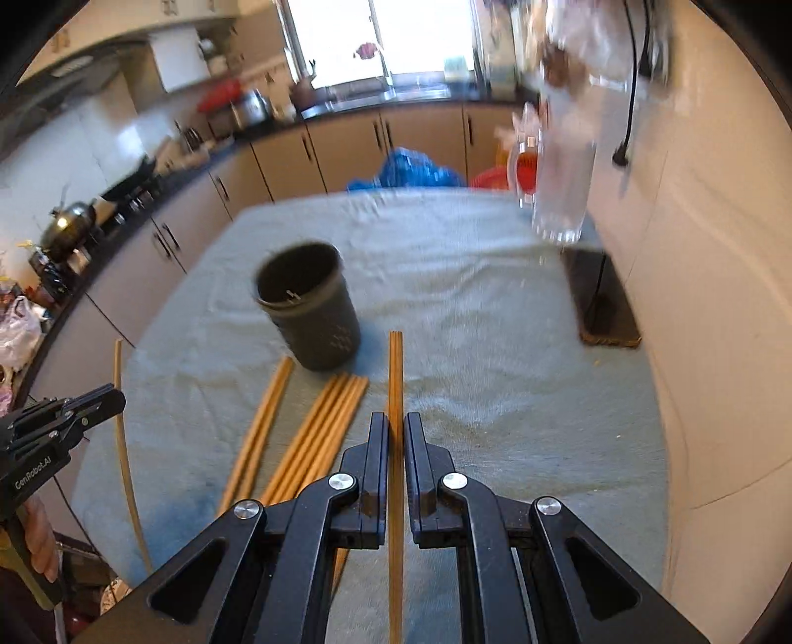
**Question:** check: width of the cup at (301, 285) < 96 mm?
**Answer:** yep

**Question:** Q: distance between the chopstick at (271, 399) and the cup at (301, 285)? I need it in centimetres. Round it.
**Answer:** about 12 cm

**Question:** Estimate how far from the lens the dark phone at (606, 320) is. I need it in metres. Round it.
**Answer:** about 0.27 m

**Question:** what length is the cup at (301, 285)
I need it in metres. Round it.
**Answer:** about 0.12 m

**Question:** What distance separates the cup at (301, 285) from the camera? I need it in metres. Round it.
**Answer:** about 0.28 m

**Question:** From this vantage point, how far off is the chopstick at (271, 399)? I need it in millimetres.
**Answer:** about 284 mm

